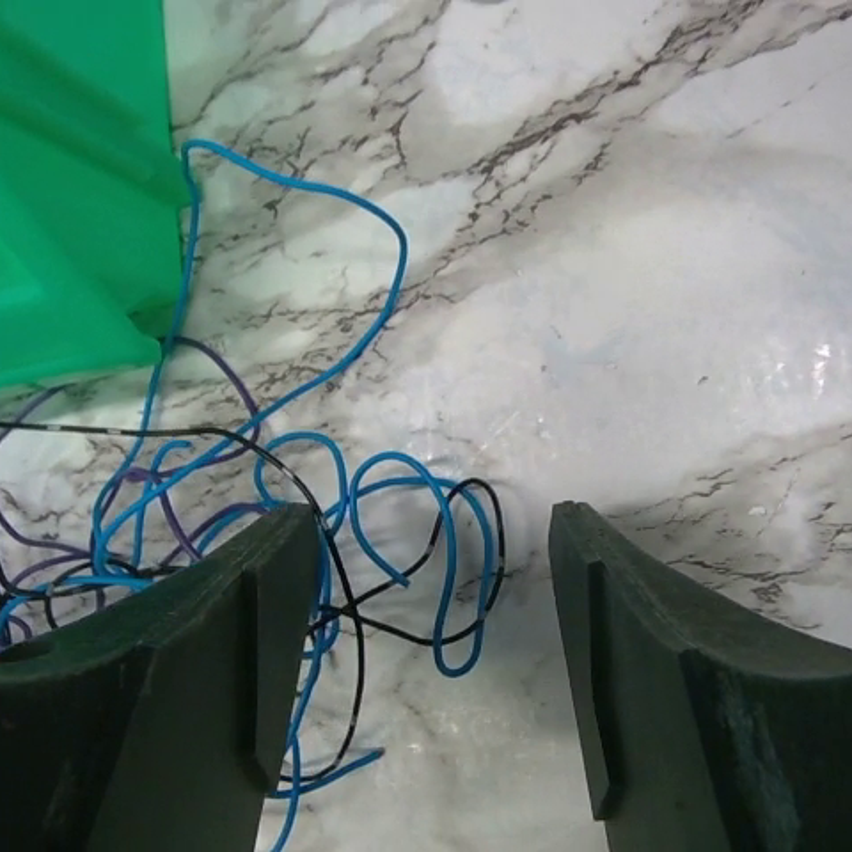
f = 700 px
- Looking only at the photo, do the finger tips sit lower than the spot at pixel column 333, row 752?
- No
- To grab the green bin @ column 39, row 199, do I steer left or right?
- Left
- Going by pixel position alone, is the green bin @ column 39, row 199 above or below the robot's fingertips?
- Above
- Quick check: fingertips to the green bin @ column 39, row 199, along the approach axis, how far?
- 5.5 centimetres
